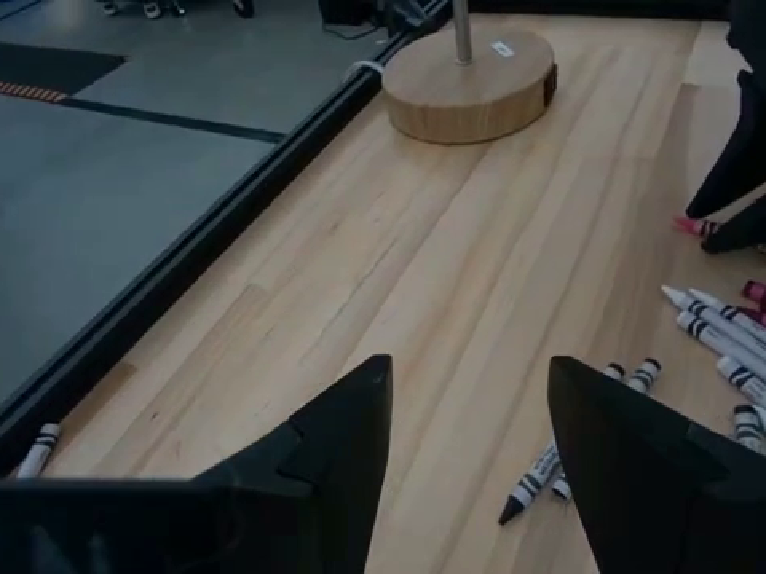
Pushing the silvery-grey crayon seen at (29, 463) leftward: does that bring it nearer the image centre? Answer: no
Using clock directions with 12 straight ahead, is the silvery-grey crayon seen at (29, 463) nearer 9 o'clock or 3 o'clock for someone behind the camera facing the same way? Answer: 9 o'clock
